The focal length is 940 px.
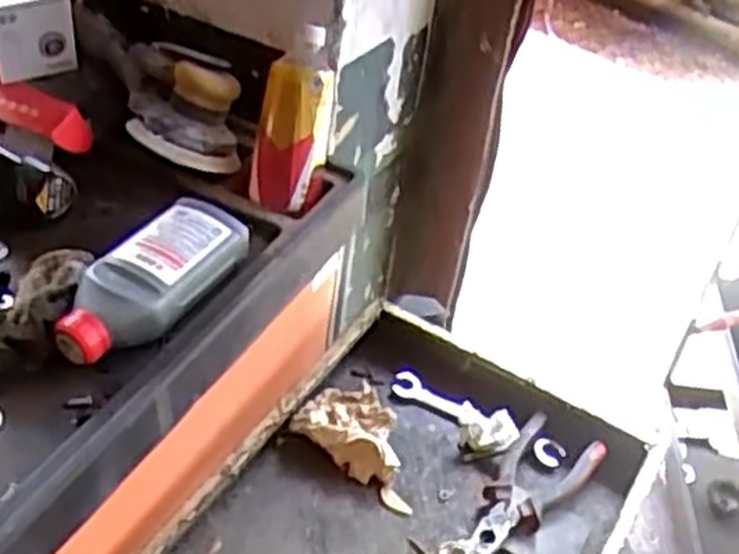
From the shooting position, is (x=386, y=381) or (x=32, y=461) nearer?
(x=32, y=461)

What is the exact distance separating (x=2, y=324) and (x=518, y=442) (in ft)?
1.521

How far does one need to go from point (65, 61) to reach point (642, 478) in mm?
636

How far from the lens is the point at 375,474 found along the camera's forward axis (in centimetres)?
84.9

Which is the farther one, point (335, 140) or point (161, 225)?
point (335, 140)

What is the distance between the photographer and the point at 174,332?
71.1cm

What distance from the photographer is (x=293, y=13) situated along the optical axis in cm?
82.3

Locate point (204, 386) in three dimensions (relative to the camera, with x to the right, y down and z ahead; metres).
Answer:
(-0.126, 0.084, 0.721)

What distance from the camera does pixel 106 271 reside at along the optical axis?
2.324ft

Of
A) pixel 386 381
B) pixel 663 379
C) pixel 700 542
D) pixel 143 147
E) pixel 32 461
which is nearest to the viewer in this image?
pixel 32 461

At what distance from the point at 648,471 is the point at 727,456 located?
77.7cm

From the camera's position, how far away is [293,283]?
2.555 feet

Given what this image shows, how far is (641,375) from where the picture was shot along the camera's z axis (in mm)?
1633

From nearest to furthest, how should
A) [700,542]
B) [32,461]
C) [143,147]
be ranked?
[32,461]
[143,147]
[700,542]

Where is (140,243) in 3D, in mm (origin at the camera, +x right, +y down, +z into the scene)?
(-176, -26, 728)

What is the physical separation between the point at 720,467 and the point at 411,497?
2.862ft

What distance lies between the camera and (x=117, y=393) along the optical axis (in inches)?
26.72

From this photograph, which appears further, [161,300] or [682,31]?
[682,31]

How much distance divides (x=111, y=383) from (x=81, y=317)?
0.054 m

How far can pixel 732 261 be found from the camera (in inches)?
55.28

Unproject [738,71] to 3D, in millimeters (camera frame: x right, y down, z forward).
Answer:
(882, -491, 2211)

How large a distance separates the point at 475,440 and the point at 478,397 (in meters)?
0.051

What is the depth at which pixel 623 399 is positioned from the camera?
1.564 m
